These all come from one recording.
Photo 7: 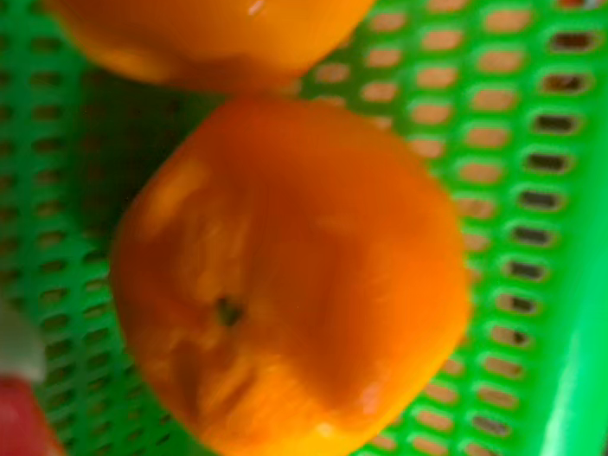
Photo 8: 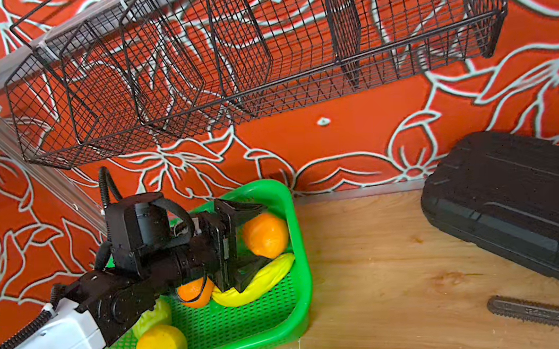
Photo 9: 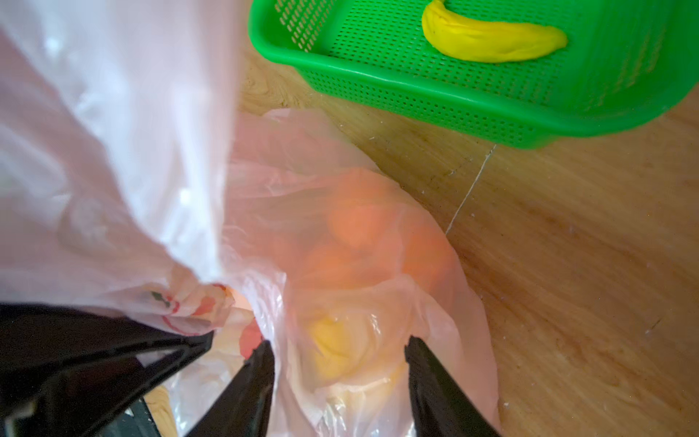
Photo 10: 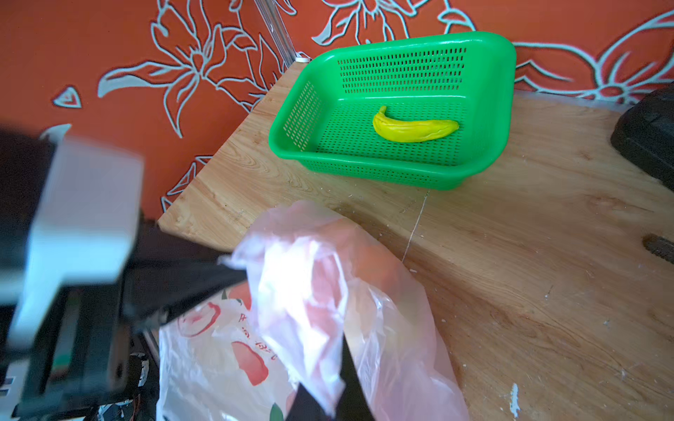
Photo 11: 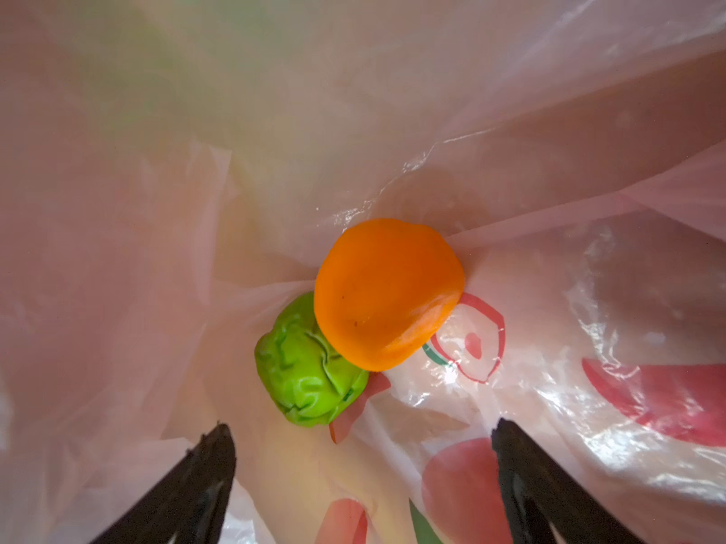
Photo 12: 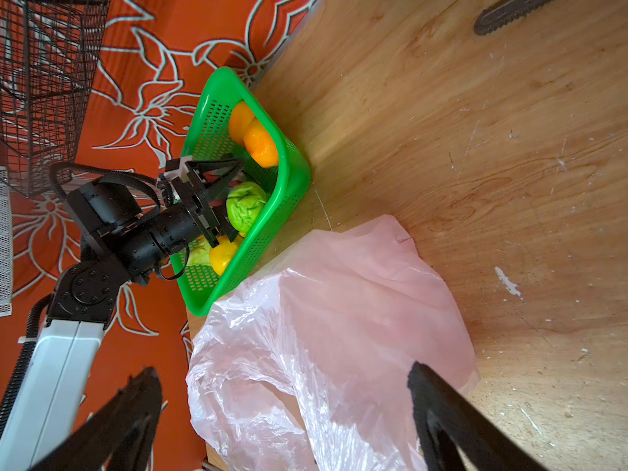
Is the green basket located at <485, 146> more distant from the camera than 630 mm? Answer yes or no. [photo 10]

no

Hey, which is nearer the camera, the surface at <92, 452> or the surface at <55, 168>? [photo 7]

Going with the surface at <55, 168>.

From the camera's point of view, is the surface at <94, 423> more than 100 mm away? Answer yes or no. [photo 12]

no

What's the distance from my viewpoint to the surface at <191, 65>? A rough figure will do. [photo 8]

541 mm from the camera.

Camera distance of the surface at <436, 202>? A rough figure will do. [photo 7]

122 mm or so.

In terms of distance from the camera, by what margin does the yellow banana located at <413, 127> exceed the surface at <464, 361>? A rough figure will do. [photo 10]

Roughly 134 mm farther from the camera.

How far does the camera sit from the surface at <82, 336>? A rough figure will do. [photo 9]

Maybe 98 mm.

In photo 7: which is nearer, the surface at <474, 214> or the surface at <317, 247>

The surface at <317, 247> is closer.

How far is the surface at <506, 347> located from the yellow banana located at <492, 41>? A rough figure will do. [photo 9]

approx 286 mm

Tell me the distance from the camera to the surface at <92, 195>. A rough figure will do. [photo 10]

That's 67 mm.

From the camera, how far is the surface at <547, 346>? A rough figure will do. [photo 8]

383 mm or so.

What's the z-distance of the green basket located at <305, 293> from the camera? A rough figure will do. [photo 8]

It's 428 mm away.

